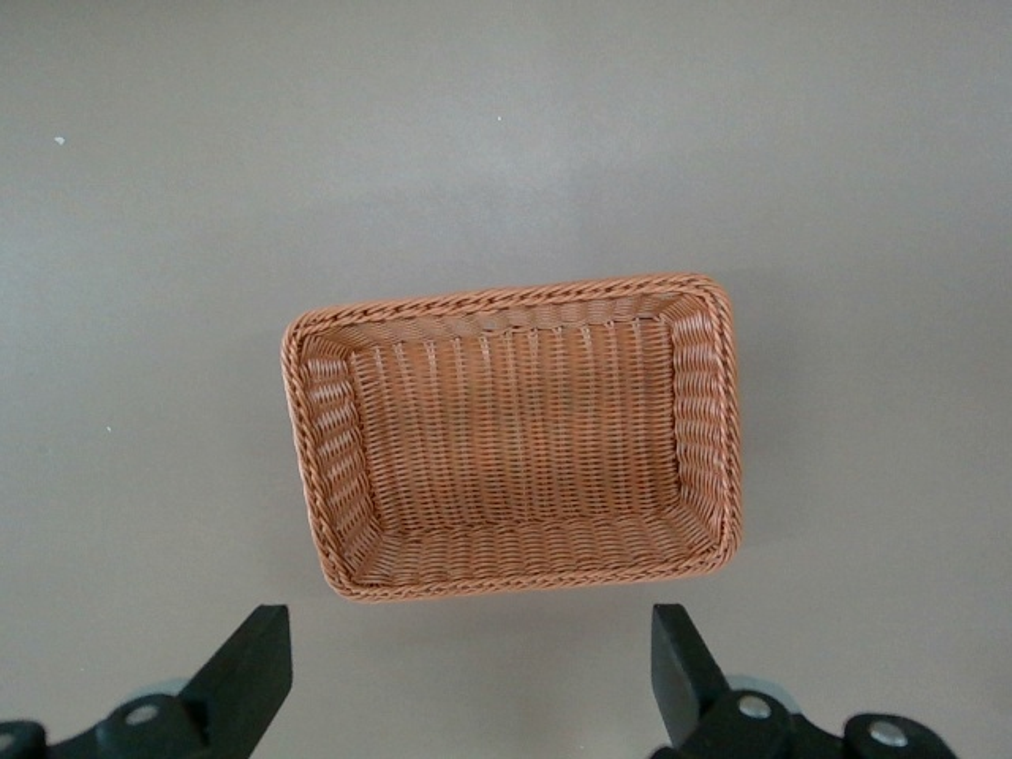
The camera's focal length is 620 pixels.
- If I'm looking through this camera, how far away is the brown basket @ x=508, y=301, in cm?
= 45.8
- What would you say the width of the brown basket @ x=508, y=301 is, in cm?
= 23.8
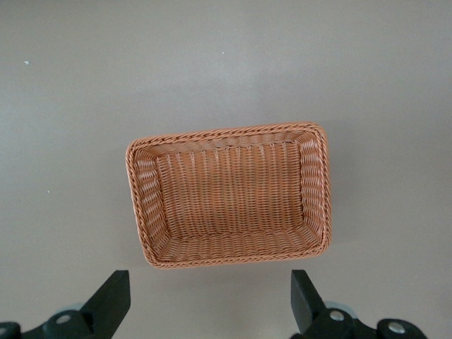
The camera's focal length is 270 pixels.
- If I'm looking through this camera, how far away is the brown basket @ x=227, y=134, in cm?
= 45.7
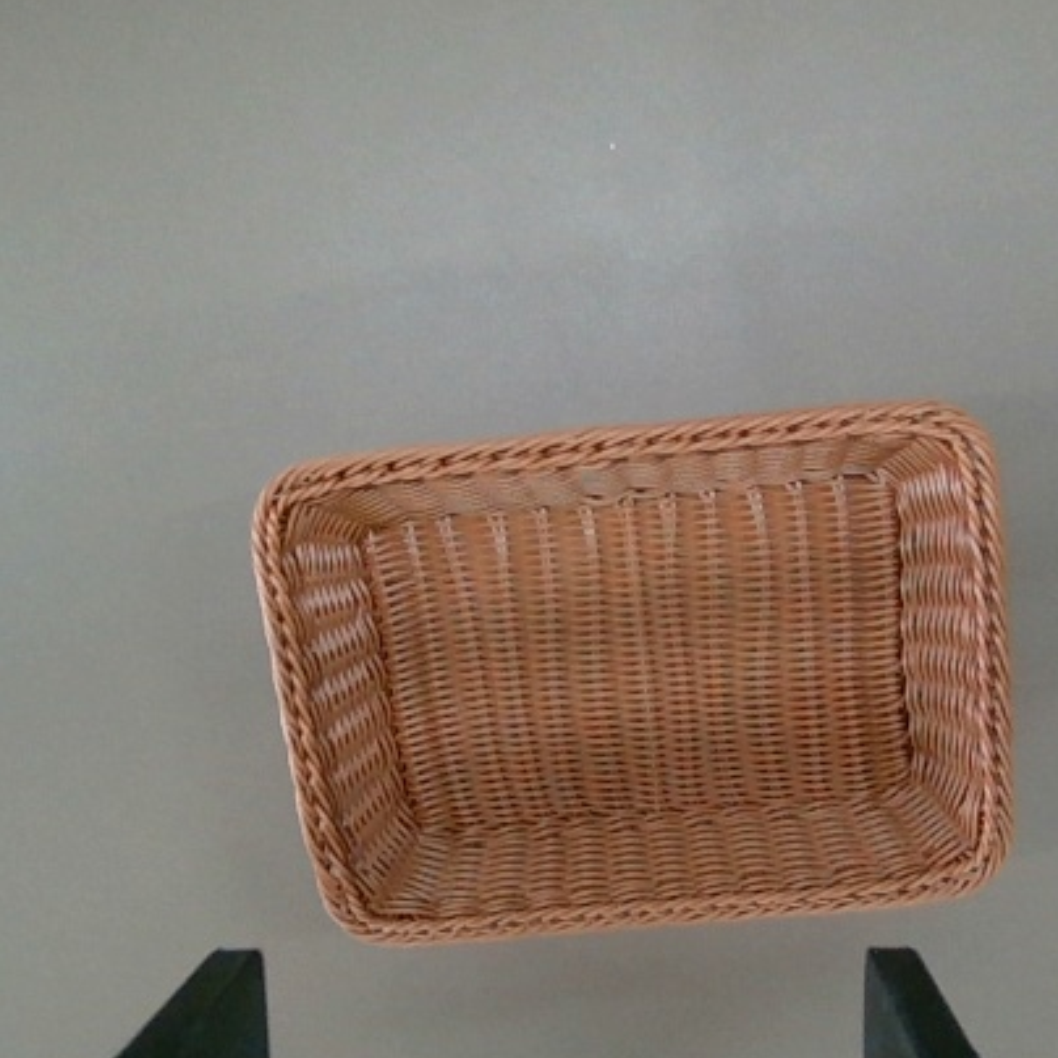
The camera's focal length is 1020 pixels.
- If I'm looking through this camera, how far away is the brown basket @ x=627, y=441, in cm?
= 45.8
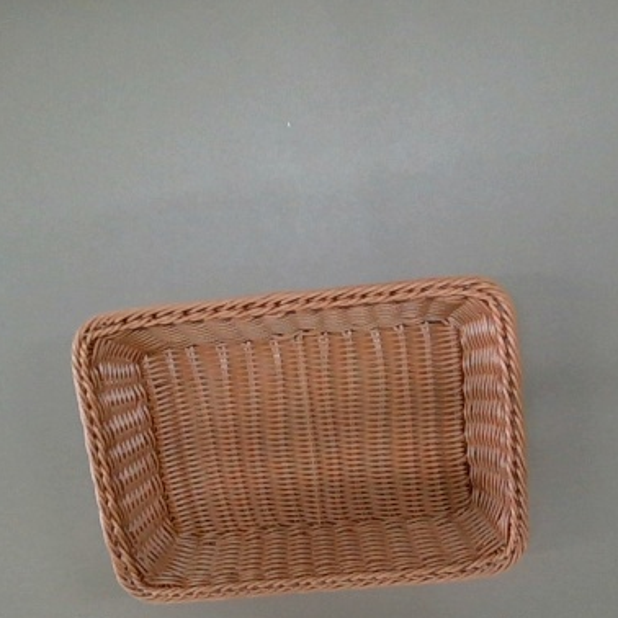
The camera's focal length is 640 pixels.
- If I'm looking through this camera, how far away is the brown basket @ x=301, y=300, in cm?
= 47.9
